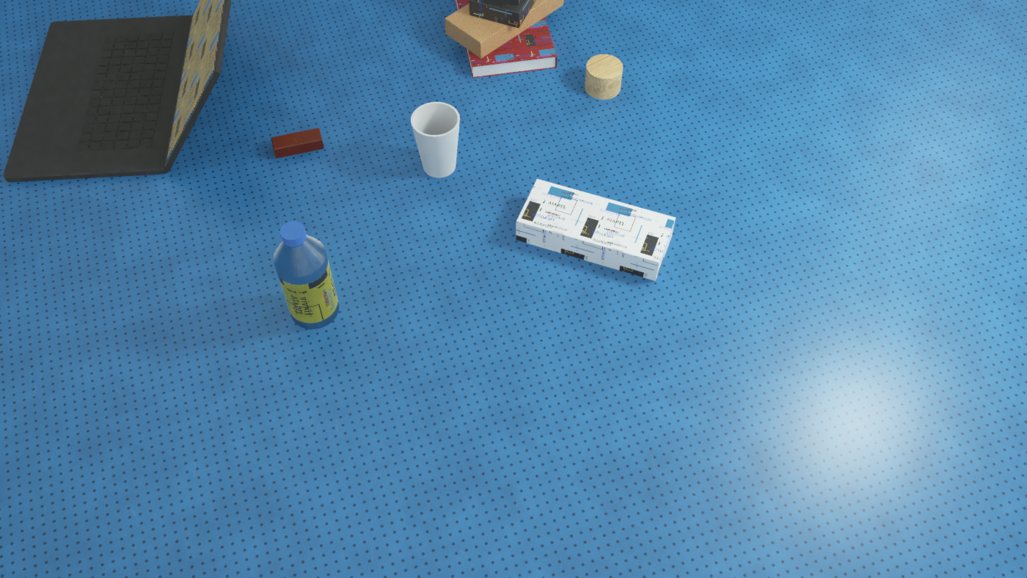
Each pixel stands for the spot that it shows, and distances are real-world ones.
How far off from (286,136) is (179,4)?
41.4cm

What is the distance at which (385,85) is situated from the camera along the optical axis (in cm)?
159.0

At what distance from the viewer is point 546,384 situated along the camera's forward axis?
1.264 meters

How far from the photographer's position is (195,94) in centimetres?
140.6

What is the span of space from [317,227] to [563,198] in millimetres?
355

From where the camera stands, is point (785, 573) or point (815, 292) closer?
point (785, 573)

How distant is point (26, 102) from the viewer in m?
1.551

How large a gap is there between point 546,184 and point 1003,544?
28.84 inches

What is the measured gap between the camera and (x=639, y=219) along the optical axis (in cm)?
136.9

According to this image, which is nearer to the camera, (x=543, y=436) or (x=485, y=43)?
(x=543, y=436)

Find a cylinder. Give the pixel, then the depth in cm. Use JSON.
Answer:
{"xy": [603, 76], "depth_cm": 153.8}

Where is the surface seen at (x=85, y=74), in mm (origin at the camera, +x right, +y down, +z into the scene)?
(-688, -345, 1587)

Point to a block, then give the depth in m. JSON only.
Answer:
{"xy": [297, 143], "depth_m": 1.485}

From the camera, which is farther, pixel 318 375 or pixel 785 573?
pixel 318 375

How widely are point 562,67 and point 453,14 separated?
0.643ft

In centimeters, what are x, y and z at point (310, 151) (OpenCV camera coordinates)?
(-30.9, -20.9, 150.2)

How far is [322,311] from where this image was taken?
4.230ft

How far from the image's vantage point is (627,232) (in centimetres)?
135.6

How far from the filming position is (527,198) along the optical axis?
1.392 m
